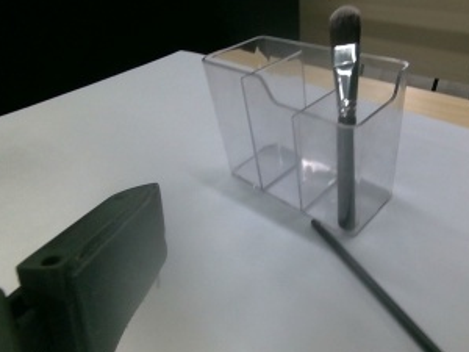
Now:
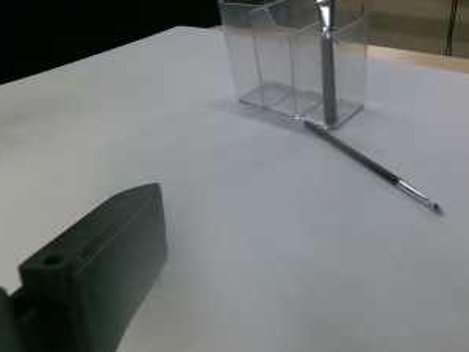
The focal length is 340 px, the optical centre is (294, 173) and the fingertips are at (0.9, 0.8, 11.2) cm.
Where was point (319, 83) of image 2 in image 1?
[333, 164]
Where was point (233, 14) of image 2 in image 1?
[222, 80]
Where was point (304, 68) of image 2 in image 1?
[311, 142]
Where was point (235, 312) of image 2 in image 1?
out of view
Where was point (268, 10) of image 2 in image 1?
[266, 76]
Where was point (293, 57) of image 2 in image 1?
[296, 130]
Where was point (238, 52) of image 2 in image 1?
[228, 121]
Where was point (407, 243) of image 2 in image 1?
out of view
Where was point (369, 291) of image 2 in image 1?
out of view
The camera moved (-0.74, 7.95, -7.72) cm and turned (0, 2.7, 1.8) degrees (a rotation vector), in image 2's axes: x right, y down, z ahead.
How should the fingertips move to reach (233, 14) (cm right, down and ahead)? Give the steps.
Same point in image 1: (222, 80)
Lens distortion: small
Without the rotation = (222, 80) rotated by (0, -2.7, -1.8) degrees = (202, 82)
Parallax in y = 82 - 14 = 68 px
Pixels from centre = 82 - 173 = -91 px
Depth = (focal length × move down - pixels from centre × move ahead) / parallax = (340 × 7.95 - (-91) × (-7.72)) / 68 = (2703 - 702.52) / 68 = 2000.48 / 68 = 29.4 cm
Right of the camera = (x - centre x) × depth / focal length = (233 - 294) × 29.4 / 340 = -5.3 cm
Down from the camera = (y - centre y) × depth / focal length = (14 - 173) × 29.4 / 340 = -13.7 cm
Offset = (right, down, depth) - fingertips = (-5.3, -13.7, 29.4) - (0.9, 0.8, 11.2) = (-6.2, -14.5, 18.2) cm
Between the fingers? no
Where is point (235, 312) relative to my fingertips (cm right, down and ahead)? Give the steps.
Same point in image 1: out of view, so can't triangulate
Depth by eye ≈ 17.4 cm
Right of the camera = (x - centre x) × depth / focal length = (235 - 294) × 17.4 / 340 = -3.0 cm
Down from the camera = (y - centre y) × depth / focal length = (312 - 173) × 17.4 / 340 = 7.1 cm
Offset = (right, down, depth) - fingertips = (-3.0, 7.1, 17.4) - (0.9, 0.8, 11.2) = (-3.9, 6.3, 6.2) cm
Between the fingers? no
